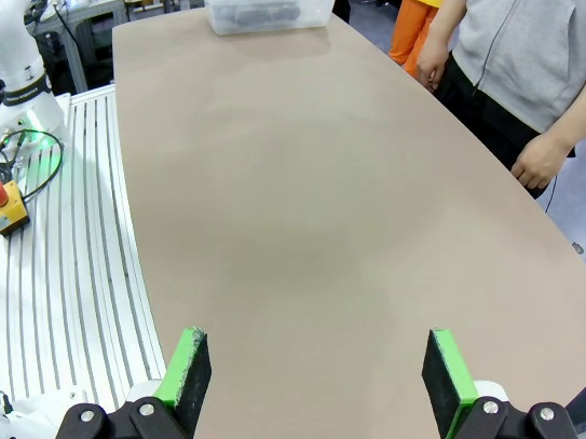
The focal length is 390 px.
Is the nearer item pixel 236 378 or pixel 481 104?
pixel 236 378

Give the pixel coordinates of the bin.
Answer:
[270, 0]

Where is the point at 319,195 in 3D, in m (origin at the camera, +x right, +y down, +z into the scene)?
(0.037, -0.033, 0.537)

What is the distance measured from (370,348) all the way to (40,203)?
0.696 metres

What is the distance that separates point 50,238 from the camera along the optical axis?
638 millimetres

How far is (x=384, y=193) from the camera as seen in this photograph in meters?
0.547

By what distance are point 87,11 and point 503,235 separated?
1899mm

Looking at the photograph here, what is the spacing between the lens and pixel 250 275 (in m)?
0.449

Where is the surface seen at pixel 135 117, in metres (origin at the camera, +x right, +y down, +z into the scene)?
(-0.279, -0.184, 0.639)

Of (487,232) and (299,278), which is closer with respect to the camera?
(299,278)

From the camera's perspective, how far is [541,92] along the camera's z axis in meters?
0.645

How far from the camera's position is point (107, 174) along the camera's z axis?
75.1 centimetres

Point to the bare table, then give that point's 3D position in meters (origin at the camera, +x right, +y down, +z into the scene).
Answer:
(314,209), at (0.029, -0.013, 0.520)

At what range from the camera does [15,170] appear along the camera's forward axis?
74.8cm

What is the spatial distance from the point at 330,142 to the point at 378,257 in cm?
22.3

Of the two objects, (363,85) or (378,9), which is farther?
(378,9)

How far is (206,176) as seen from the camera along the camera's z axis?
54.9 cm

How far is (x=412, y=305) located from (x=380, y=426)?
149 mm

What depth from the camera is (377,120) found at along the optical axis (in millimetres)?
661
